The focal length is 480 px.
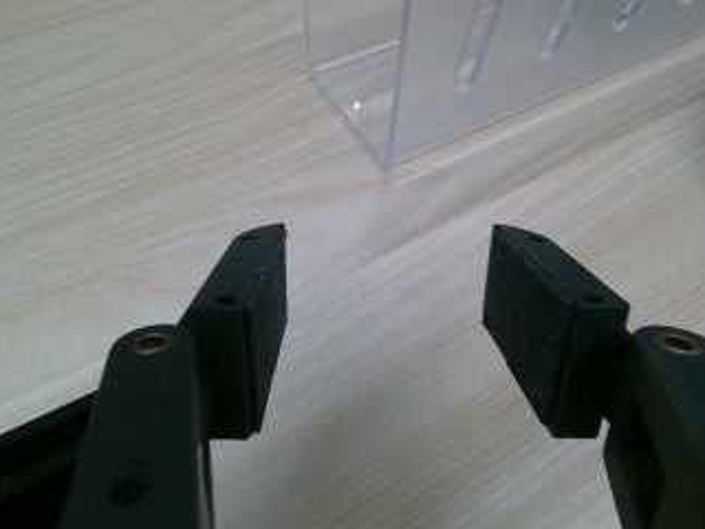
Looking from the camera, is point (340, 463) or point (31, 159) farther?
point (31, 159)

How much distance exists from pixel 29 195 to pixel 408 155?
5.55 inches

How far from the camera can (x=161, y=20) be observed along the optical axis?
0.758 ft

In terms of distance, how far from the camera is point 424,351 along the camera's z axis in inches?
5.77

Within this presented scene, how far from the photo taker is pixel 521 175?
18.5cm

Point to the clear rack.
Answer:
(507,67)

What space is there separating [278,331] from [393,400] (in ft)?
0.176

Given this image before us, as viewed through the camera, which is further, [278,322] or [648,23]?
[648,23]

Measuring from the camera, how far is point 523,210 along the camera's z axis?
0.176 metres

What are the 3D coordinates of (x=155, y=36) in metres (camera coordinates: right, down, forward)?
(-0.093, -0.107, 0.225)

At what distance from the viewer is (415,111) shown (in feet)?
0.531

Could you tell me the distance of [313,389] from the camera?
140 mm

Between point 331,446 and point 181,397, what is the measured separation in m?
0.079

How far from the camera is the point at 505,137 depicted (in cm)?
19.5

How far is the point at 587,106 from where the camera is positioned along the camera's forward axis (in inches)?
8.09

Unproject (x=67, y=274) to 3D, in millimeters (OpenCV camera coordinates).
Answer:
(-94, 3, 159)

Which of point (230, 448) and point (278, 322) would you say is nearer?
point (278, 322)
